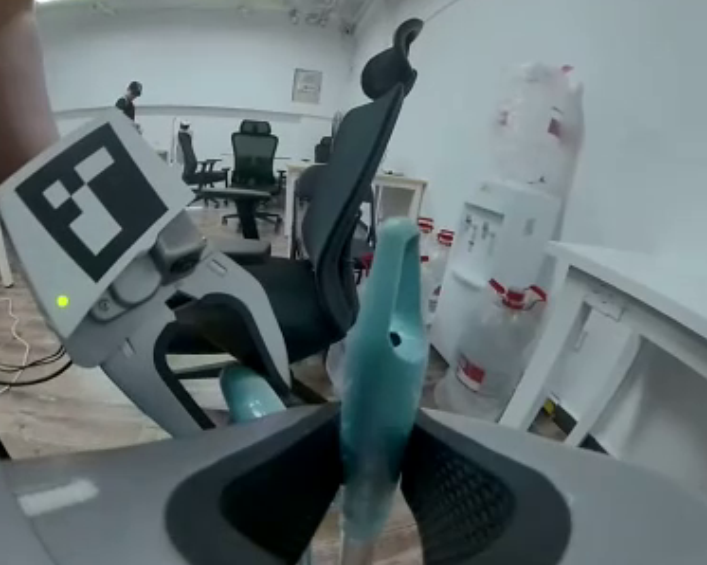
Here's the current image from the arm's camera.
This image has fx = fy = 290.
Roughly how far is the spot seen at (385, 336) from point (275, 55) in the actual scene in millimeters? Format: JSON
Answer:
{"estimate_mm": 5201}
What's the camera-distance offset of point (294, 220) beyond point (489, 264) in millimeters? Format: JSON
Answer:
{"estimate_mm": 562}
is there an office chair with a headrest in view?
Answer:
yes, there's a dark office chair with a headrest.
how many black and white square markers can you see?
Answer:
there's one black and white square marker.
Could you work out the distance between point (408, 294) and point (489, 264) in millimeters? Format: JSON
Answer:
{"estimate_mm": 1046}
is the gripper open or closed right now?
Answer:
it's closed around a teal object.
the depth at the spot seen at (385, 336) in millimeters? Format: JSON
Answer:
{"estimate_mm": 79}
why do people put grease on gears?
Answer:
grease cuts down friction and wear so the gears turn smoothly.
